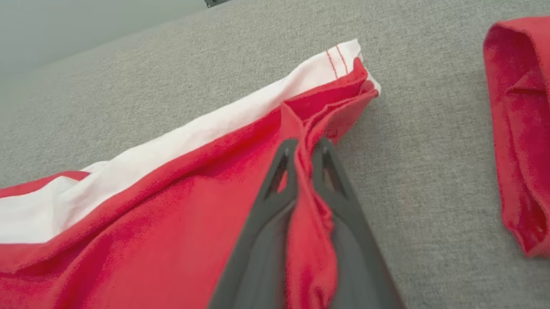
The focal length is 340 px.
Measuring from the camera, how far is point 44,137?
0.284 meters

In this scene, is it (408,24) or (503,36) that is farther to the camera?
(408,24)

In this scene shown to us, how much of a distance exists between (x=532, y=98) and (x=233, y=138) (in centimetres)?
13.2

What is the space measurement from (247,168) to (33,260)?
11.7 centimetres

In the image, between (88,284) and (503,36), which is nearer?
(503,36)

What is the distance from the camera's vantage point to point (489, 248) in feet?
0.425

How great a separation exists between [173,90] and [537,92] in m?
0.220

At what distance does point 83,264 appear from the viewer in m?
0.171

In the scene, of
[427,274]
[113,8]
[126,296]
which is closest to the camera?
[427,274]

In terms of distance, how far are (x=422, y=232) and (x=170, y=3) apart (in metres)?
0.638

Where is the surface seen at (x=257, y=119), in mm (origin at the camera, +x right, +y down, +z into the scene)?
(-9, -17, 170)

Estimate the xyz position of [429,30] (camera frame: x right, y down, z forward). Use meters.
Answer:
(0.093, -0.074, 0.195)

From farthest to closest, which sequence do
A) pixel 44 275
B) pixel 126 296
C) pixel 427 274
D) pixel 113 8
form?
1. pixel 113 8
2. pixel 44 275
3. pixel 126 296
4. pixel 427 274

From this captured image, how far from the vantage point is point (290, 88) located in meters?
0.166

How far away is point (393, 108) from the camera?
17.6cm

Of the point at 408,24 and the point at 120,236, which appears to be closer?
the point at 120,236

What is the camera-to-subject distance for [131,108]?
260mm

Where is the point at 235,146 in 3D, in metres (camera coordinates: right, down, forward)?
(-0.019, -0.004, 0.174)

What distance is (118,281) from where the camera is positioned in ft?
0.548

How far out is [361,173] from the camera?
0.164 metres

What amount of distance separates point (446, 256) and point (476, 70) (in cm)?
9.8

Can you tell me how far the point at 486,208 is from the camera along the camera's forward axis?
0.137 meters

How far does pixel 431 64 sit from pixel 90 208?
0.665ft
